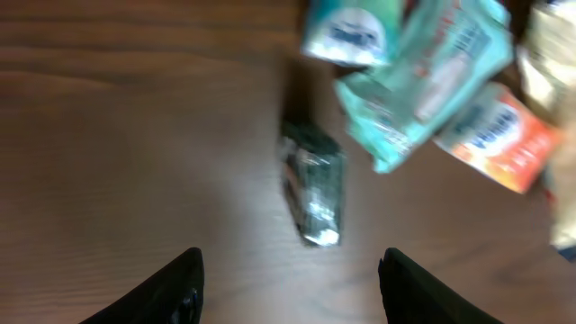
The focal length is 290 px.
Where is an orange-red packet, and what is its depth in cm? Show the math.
Pixel: (495, 135)
Endpoints: (478, 169), (522, 104)
Apparent size = √((522 − 478)² + (169 − 104)²) = 78 px
True size ≈ 4.7 cm
Distance from the camera = focal length × true size / apparent size = 290 × 4.7 / 78 = 17.5 cm
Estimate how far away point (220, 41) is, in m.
0.182
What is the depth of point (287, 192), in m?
0.218
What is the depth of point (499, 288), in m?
0.289
